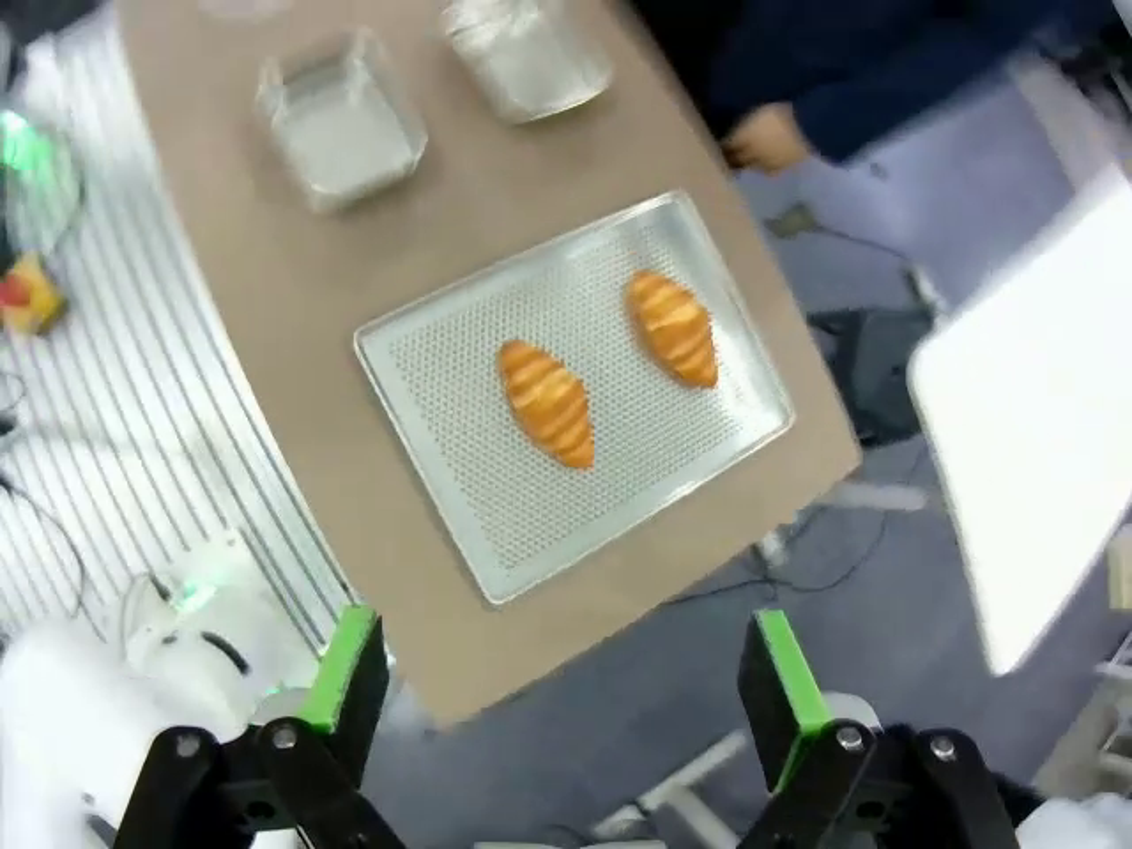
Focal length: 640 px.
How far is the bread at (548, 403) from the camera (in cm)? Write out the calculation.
Actual size ≈ 12.3 cm
Opposite edges: (529, 346), (569, 465)
Size in pixels = √((569 − 529)² + (465 − 346)²) = 126 px
Depth = focal length × actual size ÷ size in pixels = 640 × 12.3 ÷ 126 = 62.5 cm
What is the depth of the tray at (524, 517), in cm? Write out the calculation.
Actual size ≈ 30.8 cm
Opposite edges: (514, 257), (648, 516)
Size in pixels = √((648 − 514)² + (516 − 257)²) = 292 px
Depth = focal length × actual size ÷ size in pixels = 640 × 30.8 ÷ 292 = 67.5 cm
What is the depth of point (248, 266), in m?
0.58
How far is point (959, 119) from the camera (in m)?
2.08
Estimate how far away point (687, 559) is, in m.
0.69
